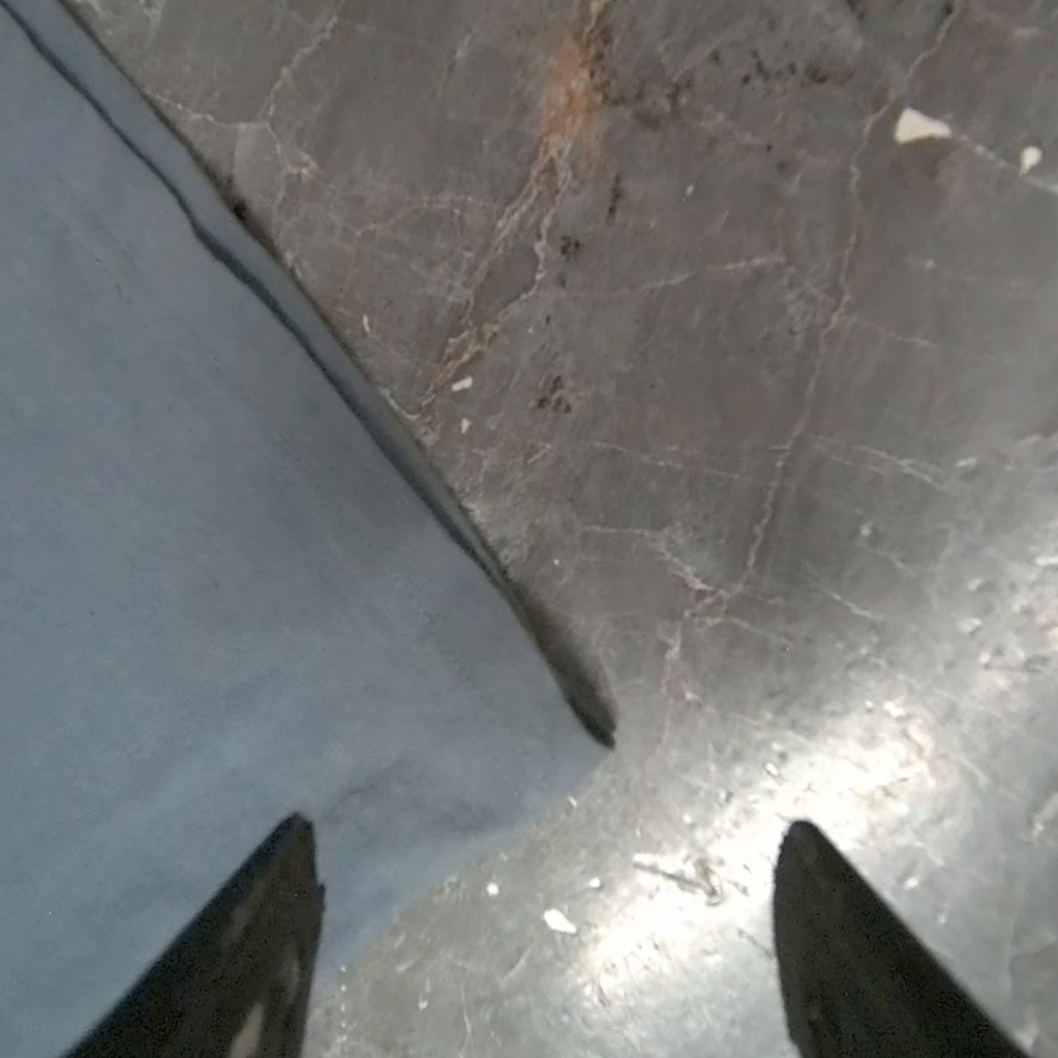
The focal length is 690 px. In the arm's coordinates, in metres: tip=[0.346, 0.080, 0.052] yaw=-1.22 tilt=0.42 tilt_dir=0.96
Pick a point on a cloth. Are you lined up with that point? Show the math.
Cloth: at (51, 588)
Spot straight below the gripper: (597, 701)
Gap right in the image ≈ -0.125 m
Gap up in the image ≈ 0.015 m
Image right, in the arm's axes = (cos(yaw), sin(yaw)) = (cos(-1.22), sin(-1.22)) = (0.344, -0.939)
Image up, in the arm's axes = (-sin(yaw), cos(yaw)) = (0.939, 0.344)
Move = gap right * image right + gap up * image up = -0.125 * (0.344, -0.939) + 0.015 * (0.939, 0.344) = (-0.029, 0.123) m
Target = tip + move = (0.346, 0.080) + (-0.029, 0.123) = (0.317, 0.203) m
Distance to move = sqrt((-0.029)^2 + 0.123^2) = 0.126 m
Lined up (within 0.02 m)? 0.126 >= 0.02, so no
